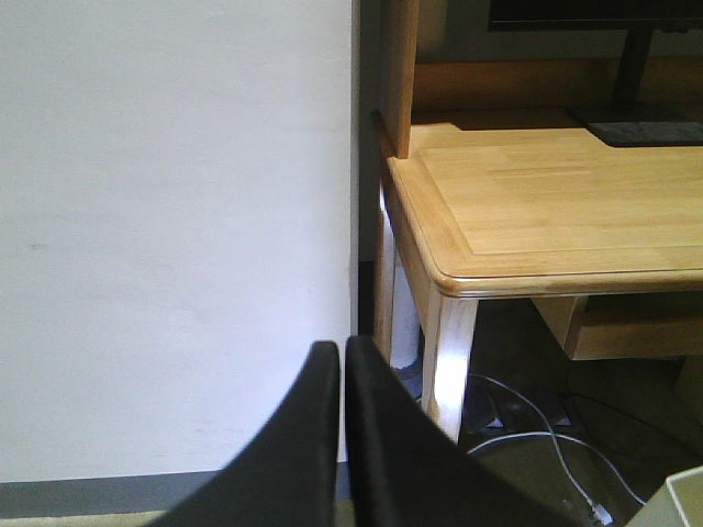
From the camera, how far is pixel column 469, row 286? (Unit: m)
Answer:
roughly 0.501 meters
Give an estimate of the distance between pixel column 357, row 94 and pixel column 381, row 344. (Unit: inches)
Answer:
roughly 23.9 inches
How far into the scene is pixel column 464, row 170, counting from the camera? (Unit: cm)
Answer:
roughly 71.3 centimeters
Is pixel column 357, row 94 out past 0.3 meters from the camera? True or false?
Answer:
true
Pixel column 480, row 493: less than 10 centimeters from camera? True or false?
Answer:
true
